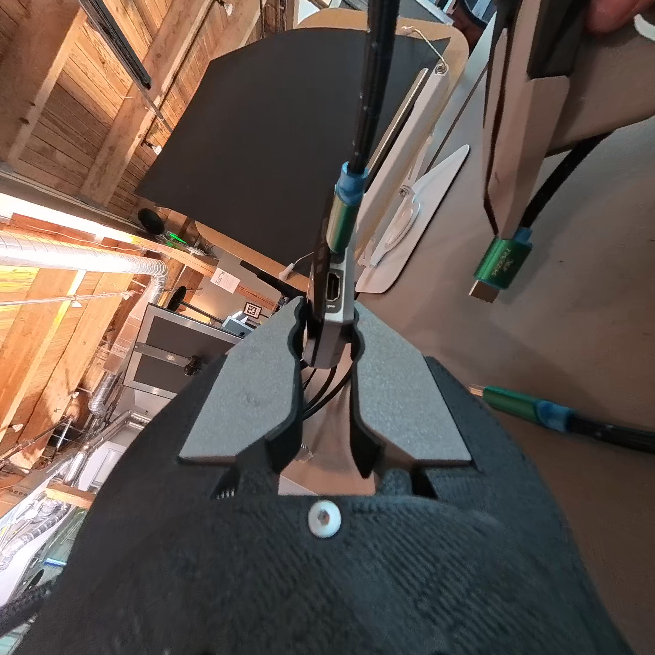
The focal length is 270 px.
Prompt: Order point (x=426, y=428) and point (x=450, y=121) by distance to the camera: which is closest?
Response: point (x=426, y=428)

Prompt: Order point (x=569, y=190) and point (x=104, y=173) by distance to the camera: which is closest?
Response: point (x=569, y=190)

Prompt: Order point (x=42, y=258) and point (x=83, y=234) by distance to the camera: which is closest?
Response: point (x=42, y=258)

Prompt: Camera distance of point (x=99, y=555), in millimetres? Number only.
Response: 48

Prompt: Not the pixel distance, the real one: how far is point (x=42, y=258) from point (x=99, y=555), in millimetres? Number only.
Response: 3285

